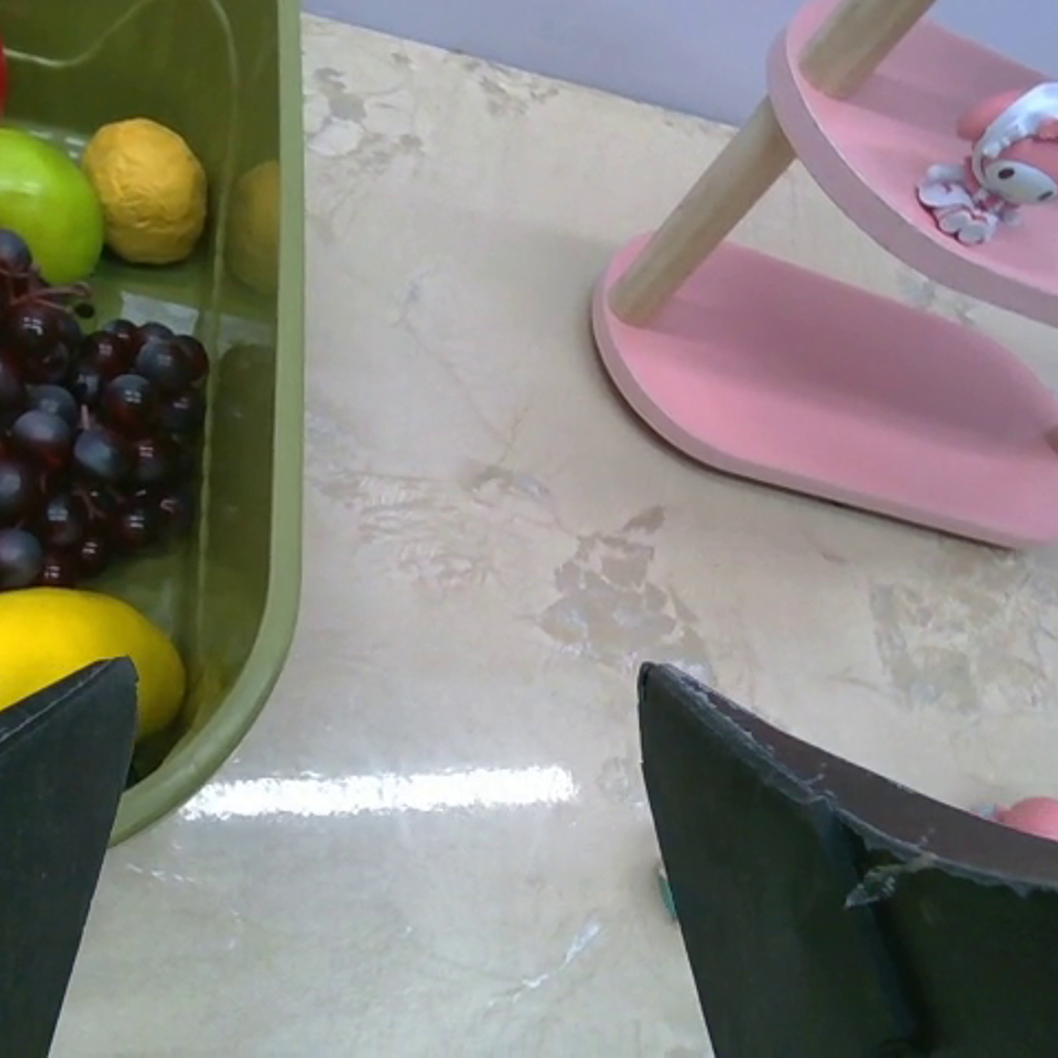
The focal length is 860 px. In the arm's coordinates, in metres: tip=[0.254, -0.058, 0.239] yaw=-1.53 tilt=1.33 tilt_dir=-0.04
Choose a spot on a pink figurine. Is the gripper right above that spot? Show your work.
Pink figurine: at (1041, 142)
Where the gripper would land: (222, 846)
Offset right in the picture ≈ 0.243 m
Offset up in the picture ≈ 0.226 m
Picture right, in the arm's axes = (cos(yaw), sin(yaw)) = (cos(-1.53), sin(-1.53)) = (0.041, -0.999)
Picture up, in the arm's axes = (-sin(yaw), cos(yaw)) = (0.999, 0.041)
Move = offset right * picture right + offset up * picture up = 0.243 * (0.041, -0.999) + 0.226 * (0.999, 0.041) = (0.236, -0.233) m
New position = tip + move = (0.254, -0.058) + (0.236, -0.233) = (0.490, -0.291) m
Distance to move = sqrt(0.236^2 + (-0.233)^2) = 0.332 m
Lined up (within 0.02 m)? 0.332 >= 0.02, so no
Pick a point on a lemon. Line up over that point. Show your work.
Lemon: at (144, 175)
Where the gripper would land: (222, 846)
Offset right in the picture ≈ -0.072 m
Offset up in the picture ≈ 0.265 m
Picture right, in the arm's axes = (cos(yaw), sin(yaw)) = (cos(-1.53), sin(-1.53)) = (0.041, -0.999)
Picture up, in the arm's axes = (-sin(yaw), cos(yaw)) = (0.999, 0.041)
Move = offset right * picture right + offset up * picture up = -0.072 * (0.041, -0.999) + 0.265 * (0.999, 0.041) = (0.262, 0.083) m
New position = tip + move = (0.254, -0.058) + (0.262, 0.083) = (0.516, 0.025) m
Distance to move = sqrt(0.262^2 + 0.083^2) = 0.275 m
Lined up before moving (within 0.02 m)? 0.275 >= 0.02, so no
